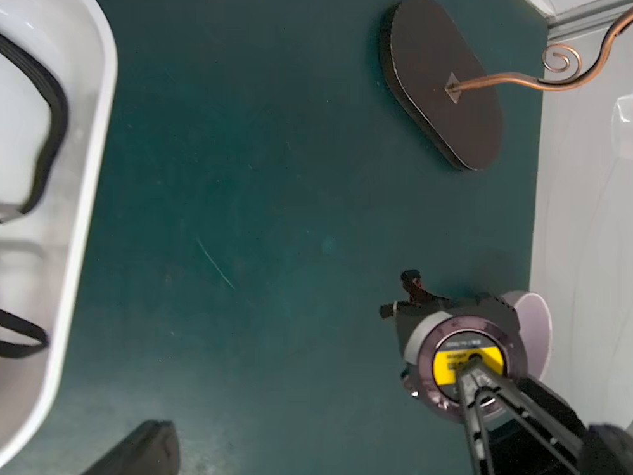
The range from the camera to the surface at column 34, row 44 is 0.279 m.
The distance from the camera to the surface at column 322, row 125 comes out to 0.390 m.
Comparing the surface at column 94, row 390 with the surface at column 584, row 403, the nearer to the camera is the surface at column 94, row 390.
